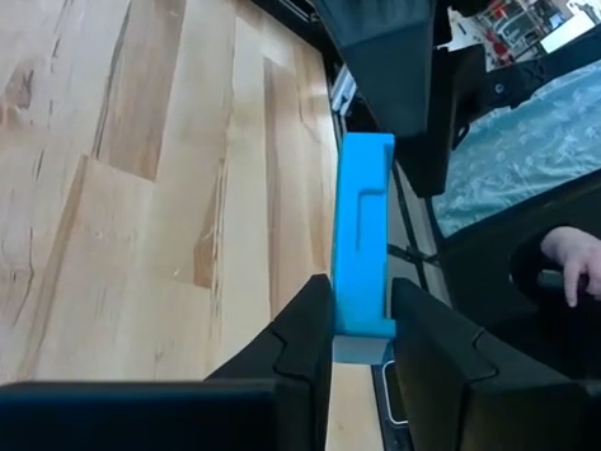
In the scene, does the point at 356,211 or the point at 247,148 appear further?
the point at 247,148

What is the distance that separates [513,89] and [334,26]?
1.806 ft

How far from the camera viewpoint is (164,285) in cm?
23.6

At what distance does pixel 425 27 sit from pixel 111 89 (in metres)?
0.224

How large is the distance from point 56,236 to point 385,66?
178mm

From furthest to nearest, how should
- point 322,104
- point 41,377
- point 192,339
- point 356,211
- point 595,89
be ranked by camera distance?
point 595,89
point 322,104
point 192,339
point 41,377
point 356,211

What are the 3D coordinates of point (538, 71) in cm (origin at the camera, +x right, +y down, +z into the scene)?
(34.1, -22.1, 57.3)

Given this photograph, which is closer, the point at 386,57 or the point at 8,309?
the point at 386,57

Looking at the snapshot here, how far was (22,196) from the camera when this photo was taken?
20.8 cm

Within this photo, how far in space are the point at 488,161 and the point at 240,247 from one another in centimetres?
252.8

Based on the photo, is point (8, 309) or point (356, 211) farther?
point (8, 309)

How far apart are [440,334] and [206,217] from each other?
228 millimetres

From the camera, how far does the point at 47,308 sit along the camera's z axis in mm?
193

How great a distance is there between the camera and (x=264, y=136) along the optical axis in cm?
36.7

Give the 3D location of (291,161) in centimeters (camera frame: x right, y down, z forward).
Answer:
(-0.8, -5.8, 37.6)

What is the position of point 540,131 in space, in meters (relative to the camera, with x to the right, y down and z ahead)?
(1.419, -0.556, 2.358)

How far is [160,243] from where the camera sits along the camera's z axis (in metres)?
0.247

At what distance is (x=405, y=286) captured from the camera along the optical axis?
9.4cm

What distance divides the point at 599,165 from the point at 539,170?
280 mm

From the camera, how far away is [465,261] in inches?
89.10

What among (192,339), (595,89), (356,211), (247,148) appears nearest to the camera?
(356,211)

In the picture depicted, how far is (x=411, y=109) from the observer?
127 mm

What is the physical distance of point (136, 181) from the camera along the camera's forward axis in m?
0.256
